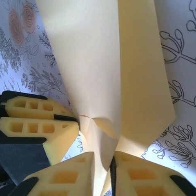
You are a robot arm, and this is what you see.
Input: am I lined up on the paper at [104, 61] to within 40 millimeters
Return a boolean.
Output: false
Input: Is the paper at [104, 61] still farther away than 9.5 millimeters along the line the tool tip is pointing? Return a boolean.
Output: true
